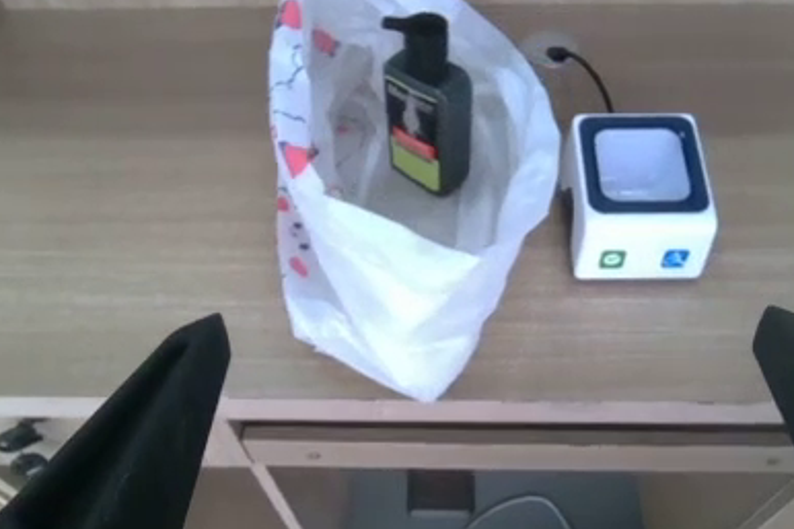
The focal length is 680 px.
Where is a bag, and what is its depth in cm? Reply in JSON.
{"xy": [395, 256], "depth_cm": 35.8}
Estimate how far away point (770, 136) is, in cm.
58.5
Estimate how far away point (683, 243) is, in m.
0.47
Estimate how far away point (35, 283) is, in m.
0.50
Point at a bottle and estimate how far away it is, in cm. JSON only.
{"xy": [428, 83], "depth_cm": 47.0}
